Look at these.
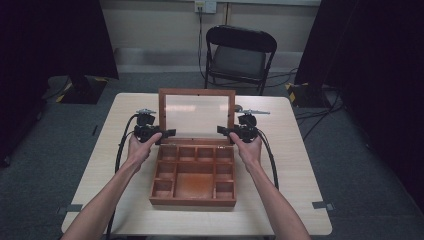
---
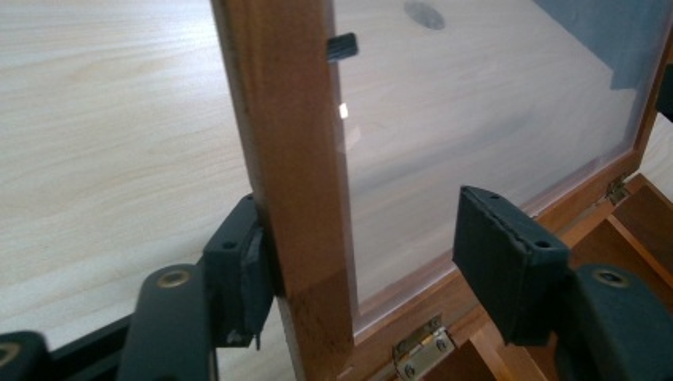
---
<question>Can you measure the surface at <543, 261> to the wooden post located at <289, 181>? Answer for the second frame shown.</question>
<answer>Close to 5.1 centimetres.</answer>
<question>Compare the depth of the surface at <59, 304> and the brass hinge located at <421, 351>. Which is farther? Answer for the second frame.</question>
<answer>The surface at <59, 304> is the farther one.</answer>
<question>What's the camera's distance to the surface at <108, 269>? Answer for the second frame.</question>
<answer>Roughly 14.8 centimetres from the viewpoint.</answer>
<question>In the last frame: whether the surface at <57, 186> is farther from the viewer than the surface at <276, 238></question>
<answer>yes</answer>
